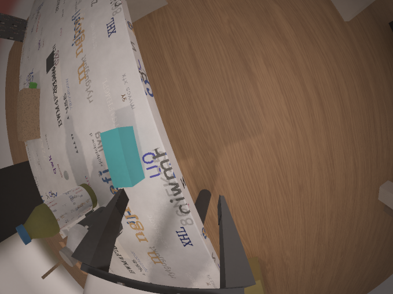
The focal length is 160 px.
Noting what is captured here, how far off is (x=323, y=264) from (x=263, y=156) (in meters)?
1.560

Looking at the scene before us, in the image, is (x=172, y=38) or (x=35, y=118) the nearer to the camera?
(x=35, y=118)

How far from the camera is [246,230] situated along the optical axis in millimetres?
1130

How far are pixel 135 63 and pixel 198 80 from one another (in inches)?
34.49

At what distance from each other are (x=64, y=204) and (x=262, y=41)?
49.81 inches

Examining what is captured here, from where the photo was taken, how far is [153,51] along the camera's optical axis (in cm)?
103.7

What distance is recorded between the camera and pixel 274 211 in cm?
106.0

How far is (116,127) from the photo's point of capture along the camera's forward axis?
0.750 ft

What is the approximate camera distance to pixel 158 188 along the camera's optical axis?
231mm

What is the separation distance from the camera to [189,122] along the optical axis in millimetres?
1076

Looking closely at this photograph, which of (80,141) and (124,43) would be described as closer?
(124,43)

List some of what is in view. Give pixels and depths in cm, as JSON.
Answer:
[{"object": "coin", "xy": [66, 175], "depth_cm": 27.8}, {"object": "bottle", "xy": [58, 213], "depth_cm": 17.3}, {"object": "block", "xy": [122, 156], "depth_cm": 19.3}, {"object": "cube", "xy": [33, 85], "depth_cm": 25.7}, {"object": "box", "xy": [28, 114], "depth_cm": 24.4}]

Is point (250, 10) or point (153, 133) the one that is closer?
point (153, 133)

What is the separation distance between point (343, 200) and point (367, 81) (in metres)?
1.054

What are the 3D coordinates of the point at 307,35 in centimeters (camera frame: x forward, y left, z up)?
(78.5, -81.2, 83.7)

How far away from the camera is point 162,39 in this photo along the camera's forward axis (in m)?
1.008

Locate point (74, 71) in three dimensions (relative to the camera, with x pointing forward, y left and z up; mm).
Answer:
(232, 243, 150)

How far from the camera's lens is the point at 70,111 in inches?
9.75
